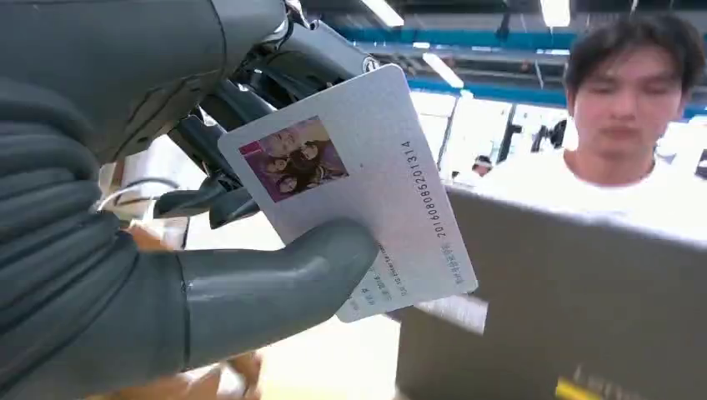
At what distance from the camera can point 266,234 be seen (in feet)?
2.17

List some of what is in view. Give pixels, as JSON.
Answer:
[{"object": "white card", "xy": [358, 191]}]
